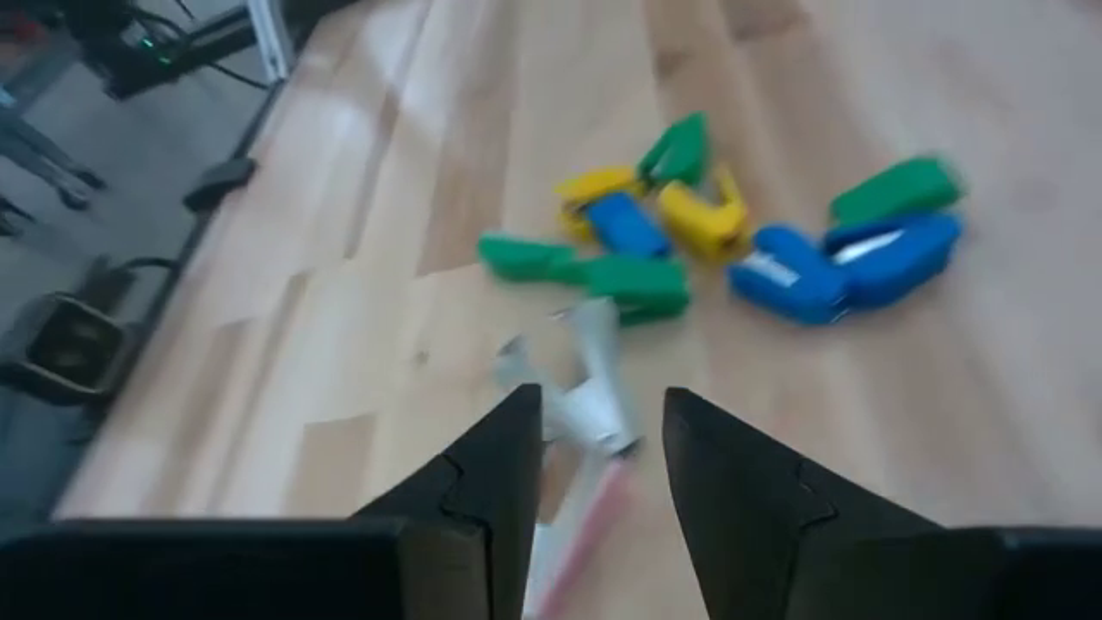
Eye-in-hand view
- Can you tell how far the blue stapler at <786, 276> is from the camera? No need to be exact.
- I'd estimate 19 centimeters.
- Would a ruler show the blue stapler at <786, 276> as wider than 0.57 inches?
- yes
